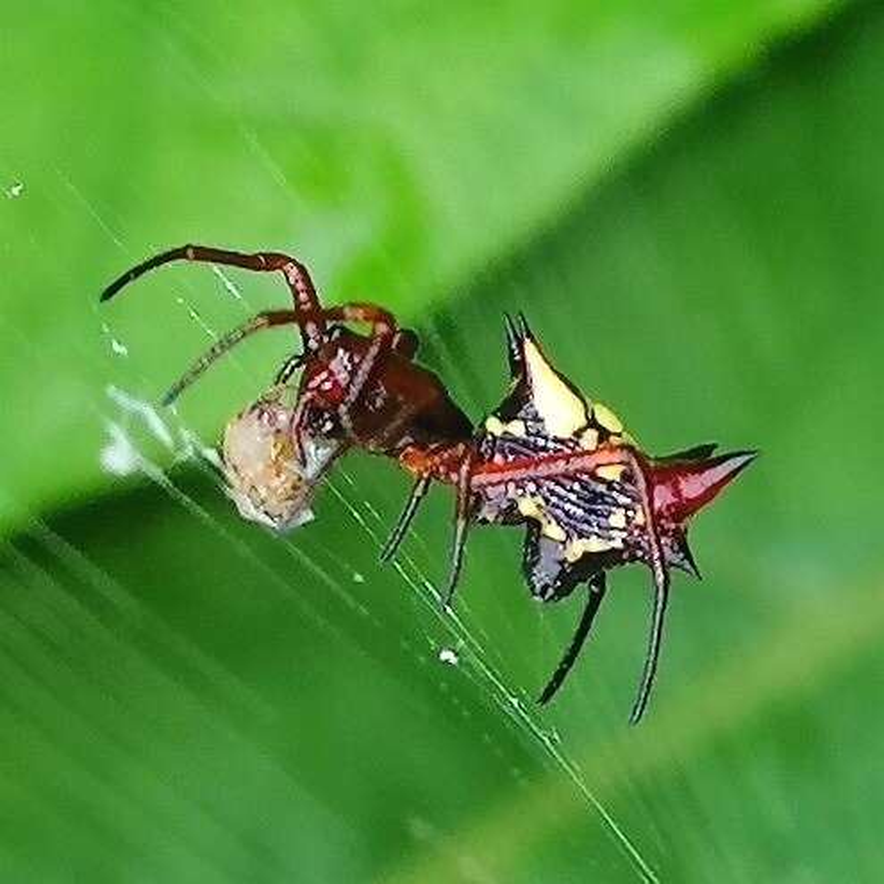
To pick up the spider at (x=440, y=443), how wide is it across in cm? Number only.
0.5
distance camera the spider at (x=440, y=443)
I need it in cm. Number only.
5.9
